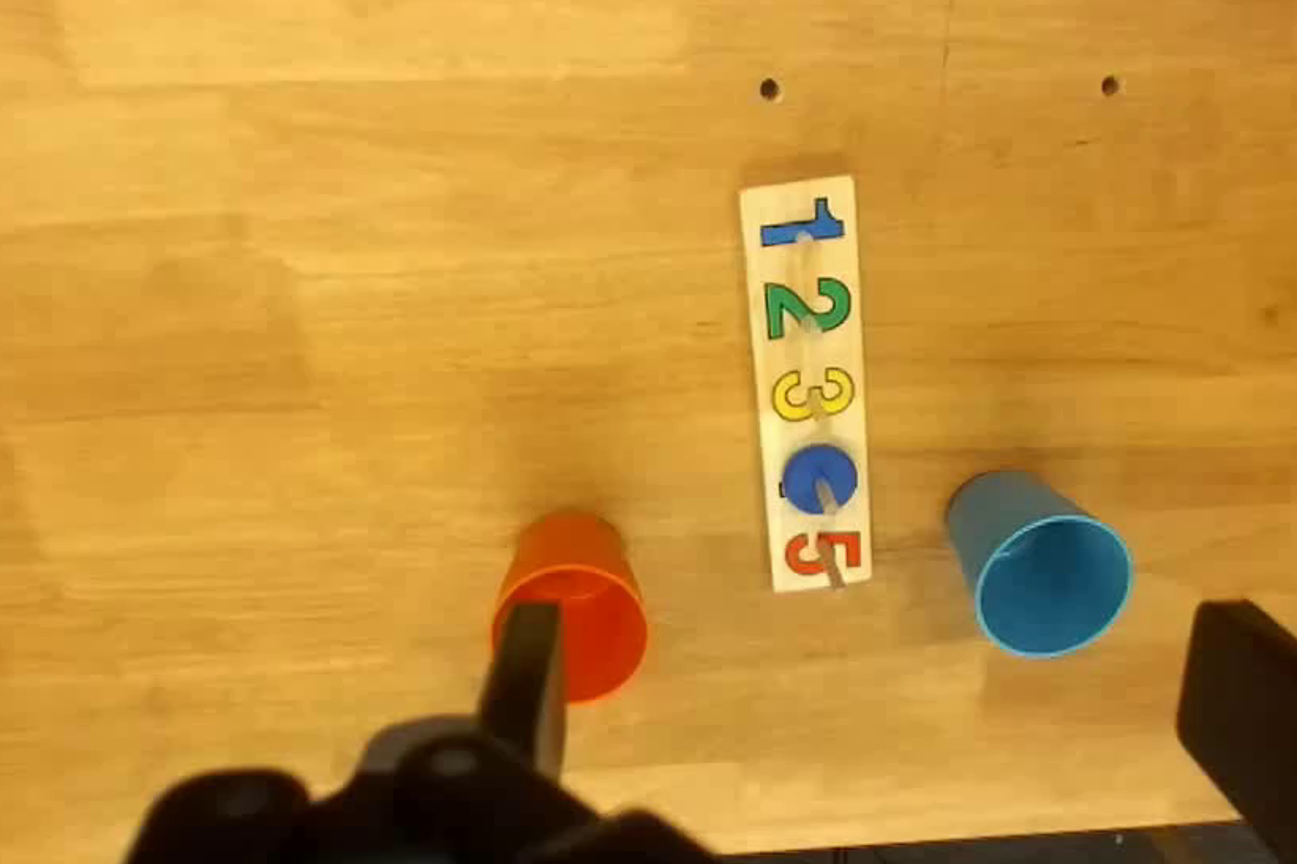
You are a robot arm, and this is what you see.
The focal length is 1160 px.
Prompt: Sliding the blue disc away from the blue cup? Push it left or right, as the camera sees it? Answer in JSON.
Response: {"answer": "left"}

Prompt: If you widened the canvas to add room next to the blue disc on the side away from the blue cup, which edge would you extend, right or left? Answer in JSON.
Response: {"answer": "left"}

